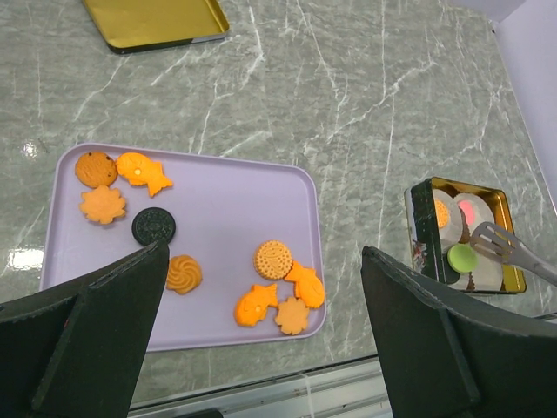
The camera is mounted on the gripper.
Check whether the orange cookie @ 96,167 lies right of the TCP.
no

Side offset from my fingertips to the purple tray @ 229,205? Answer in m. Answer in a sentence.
Measured sideways from the fingers, the position of the purple tray @ 229,205 is 0.056 m left.

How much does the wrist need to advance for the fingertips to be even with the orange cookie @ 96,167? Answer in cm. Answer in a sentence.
The along-axis distance from the fingertips to the orange cookie @ 96,167 works out to 18.7 cm.

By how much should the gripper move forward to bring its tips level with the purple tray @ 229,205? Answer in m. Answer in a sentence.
The forward offset of the purple tray @ 229,205 from the gripper's fingertips along the approach axis is 0.194 m.

